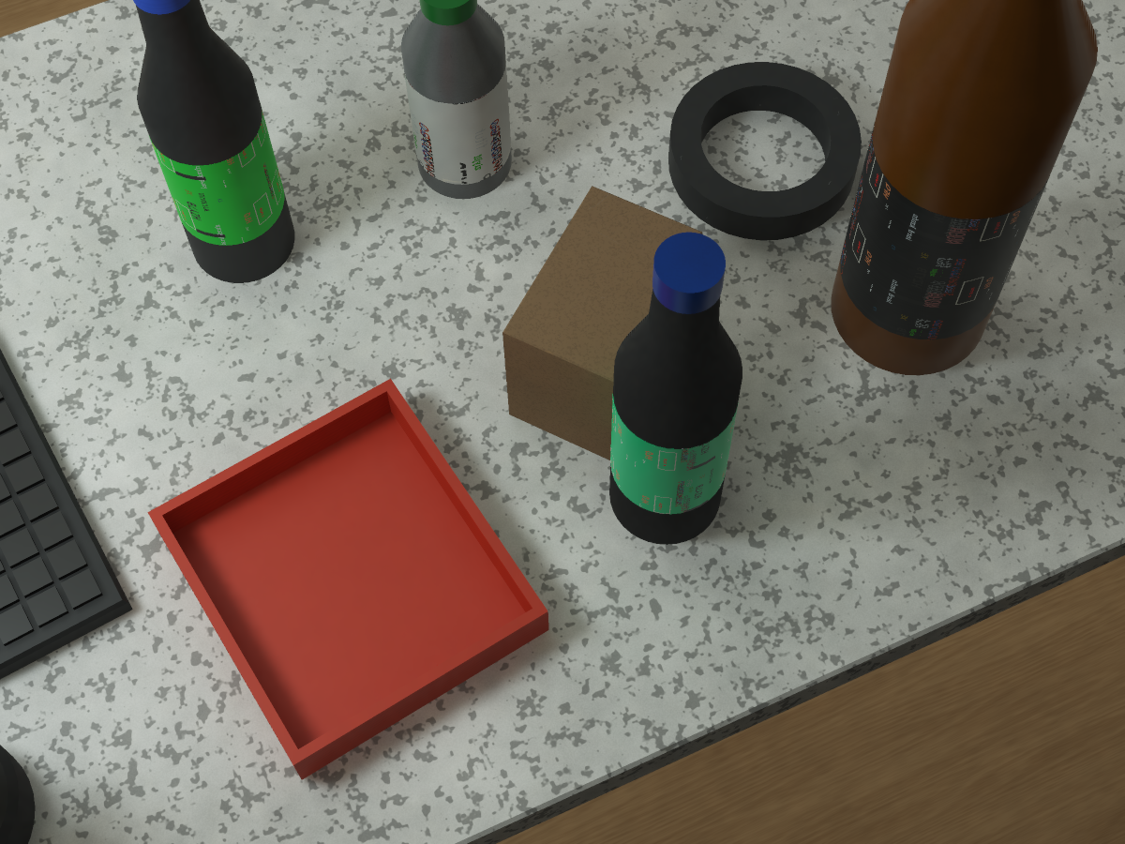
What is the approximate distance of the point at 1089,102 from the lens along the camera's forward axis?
1.030 metres

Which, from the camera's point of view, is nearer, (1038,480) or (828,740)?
(1038,480)

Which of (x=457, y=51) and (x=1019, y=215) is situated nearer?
(x=1019, y=215)

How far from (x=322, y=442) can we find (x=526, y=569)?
131 mm

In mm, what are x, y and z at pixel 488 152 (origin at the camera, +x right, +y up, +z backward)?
(-42, 154, -970)

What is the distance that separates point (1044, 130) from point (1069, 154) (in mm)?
276

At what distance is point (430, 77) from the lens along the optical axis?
0.907m

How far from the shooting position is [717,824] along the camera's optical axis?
1.751 m

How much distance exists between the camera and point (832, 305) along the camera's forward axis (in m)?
0.958

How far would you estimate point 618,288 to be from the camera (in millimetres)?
865

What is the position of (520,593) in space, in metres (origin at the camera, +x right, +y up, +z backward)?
(-0.021, -0.087, -0.864)

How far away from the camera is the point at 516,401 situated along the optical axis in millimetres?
917

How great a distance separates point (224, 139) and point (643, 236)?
0.220m

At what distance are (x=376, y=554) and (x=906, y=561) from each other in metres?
0.279

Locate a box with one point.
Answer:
(583, 319)

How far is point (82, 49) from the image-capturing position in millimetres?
1055

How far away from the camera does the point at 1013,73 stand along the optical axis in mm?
726

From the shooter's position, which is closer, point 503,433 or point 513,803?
point 513,803
